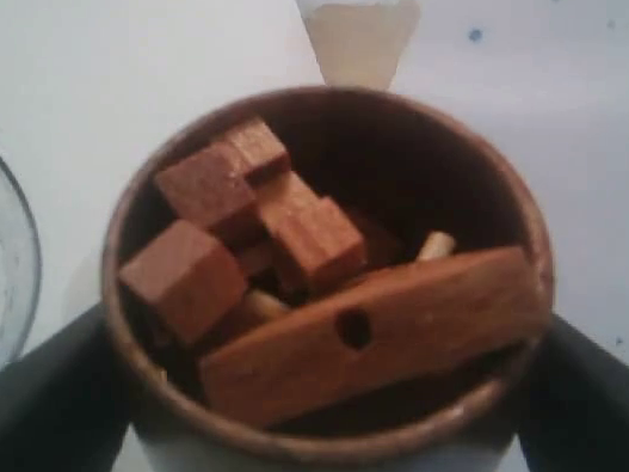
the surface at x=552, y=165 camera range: 43.4 centimetres
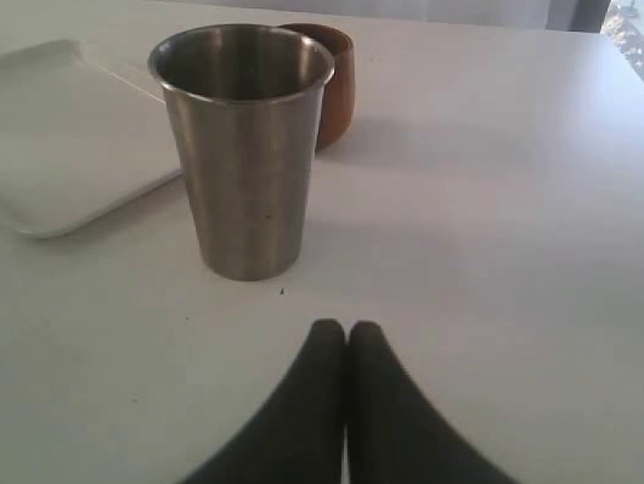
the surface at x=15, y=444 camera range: 26.7 centimetres
